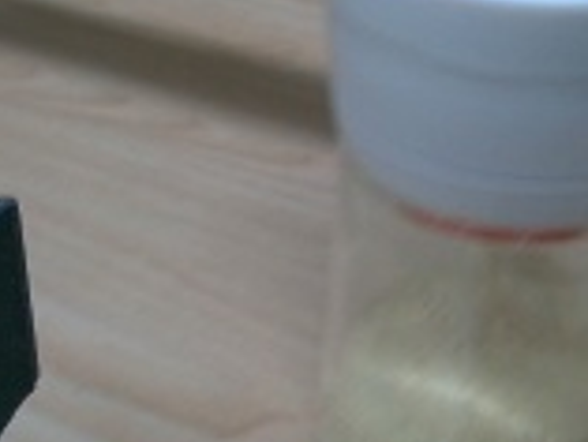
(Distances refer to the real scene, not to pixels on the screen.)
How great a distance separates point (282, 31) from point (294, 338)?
0.724 feet

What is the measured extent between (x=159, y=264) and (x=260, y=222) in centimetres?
4.3

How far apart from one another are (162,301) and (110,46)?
20.0cm

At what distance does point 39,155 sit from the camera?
38.1 cm

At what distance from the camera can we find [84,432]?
266 mm

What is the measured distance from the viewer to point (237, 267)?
31.7cm

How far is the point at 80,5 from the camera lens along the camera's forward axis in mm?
494

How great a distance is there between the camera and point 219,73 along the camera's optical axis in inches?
16.70

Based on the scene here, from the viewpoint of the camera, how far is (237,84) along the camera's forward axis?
0.41m

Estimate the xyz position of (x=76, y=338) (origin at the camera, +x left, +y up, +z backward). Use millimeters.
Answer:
(76, -41, -296)

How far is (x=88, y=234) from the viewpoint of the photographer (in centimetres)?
33.7

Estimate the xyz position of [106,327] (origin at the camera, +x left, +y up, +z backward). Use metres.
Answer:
(0.066, -0.038, -0.298)

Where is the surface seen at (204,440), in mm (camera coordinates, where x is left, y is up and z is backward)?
(27, -68, -261)

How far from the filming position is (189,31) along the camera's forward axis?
18.06 inches

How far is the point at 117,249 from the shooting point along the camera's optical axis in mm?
329
